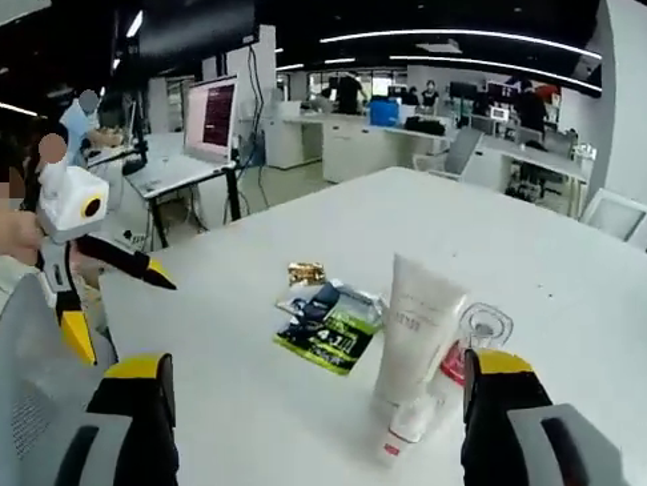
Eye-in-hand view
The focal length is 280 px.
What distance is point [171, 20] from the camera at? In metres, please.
Roughly 0.536 m from the viewpoint.

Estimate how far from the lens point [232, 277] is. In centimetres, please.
49.5 cm or so.

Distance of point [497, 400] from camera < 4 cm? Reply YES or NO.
NO

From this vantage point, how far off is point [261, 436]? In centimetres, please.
About 24.3 cm.

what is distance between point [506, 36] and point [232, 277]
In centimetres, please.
536.0 cm or so.

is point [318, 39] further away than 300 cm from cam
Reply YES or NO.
YES

